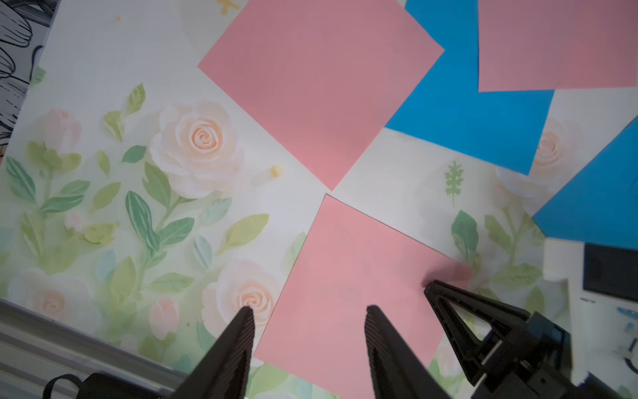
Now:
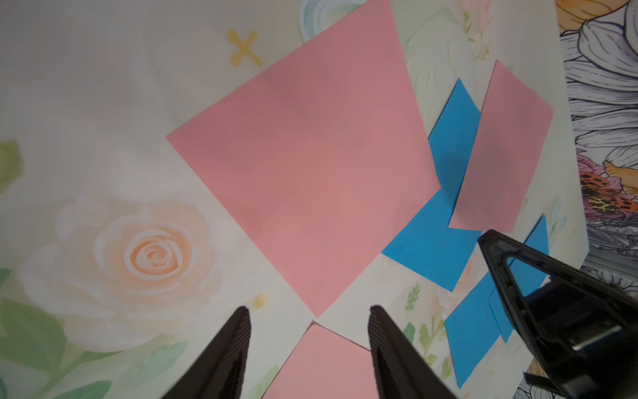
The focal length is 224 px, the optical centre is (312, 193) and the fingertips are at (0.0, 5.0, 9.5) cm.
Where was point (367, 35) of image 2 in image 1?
out of view
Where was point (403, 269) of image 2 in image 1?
[425, 144]
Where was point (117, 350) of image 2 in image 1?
[194, 197]
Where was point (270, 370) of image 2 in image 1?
[299, 235]
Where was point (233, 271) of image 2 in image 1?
[251, 148]
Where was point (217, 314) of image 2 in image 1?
[246, 179]
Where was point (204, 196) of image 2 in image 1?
[222, 97]
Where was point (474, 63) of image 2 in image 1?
out of view
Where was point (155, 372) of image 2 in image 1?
[216, 217]
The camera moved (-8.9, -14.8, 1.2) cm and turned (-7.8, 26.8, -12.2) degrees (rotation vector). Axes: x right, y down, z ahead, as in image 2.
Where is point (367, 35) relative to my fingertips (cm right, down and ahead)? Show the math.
Same point in image 1: out of view, so can't triangulate
Estimated depth ≈ 16.6 cm
Right of the camera ≈ 4.1 cm
Down from the camera ≈ -11.0 cm
Offset = (right, down, depth) − fingertips = (4.1, -11.0, 16.6) − (0.0, 5.0, 9.5) = (4.1, -16.0, 7.1) cm
If I closed now, would that point be between the fingertips? no
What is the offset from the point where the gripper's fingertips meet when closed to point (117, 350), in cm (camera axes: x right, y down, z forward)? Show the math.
Same point in image 1: (194, 197)
Lens distortion: small
Corrected for the turn = (194, 197) rotated by (7.8, -26.8, 12.2) degrees = (0, 105)
Disparity in y = 105 − 350 = -245 px
Pixels from centre = 105 − 193 = -88 px
Depth = (focal length × move down − pixels from centre × move ahead) ÷ disparity = (224 × (-14.8) − (-88) × 1.2) ÷ (-245) = (-3315.2 − (-105.6)) ÷ (-245) = -3209.6 ÷ (-245) = 13.1 cm
Right of the camera ≈ -11.5 cm
Down from the camera ≈ 8.6 cm
Offset = (right, down, depth) − fingertips = (-11.5, 8.6, 13.1) − (0.0, 5.0, 9.5) = (-11.5, 3.6, 3.6) cm
If I closed now, would that point be between the fingertips? no
